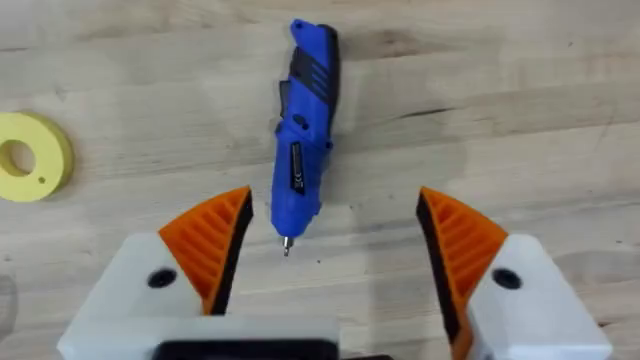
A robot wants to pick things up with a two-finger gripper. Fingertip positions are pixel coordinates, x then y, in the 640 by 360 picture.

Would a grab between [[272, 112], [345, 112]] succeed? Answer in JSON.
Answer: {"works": true}

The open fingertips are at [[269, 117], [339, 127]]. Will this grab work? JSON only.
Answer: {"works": true}

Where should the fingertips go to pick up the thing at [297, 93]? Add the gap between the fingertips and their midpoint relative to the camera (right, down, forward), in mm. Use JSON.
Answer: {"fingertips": [[265, 128], [343, 136]], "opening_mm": 78, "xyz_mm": [-19, -42, 365]}

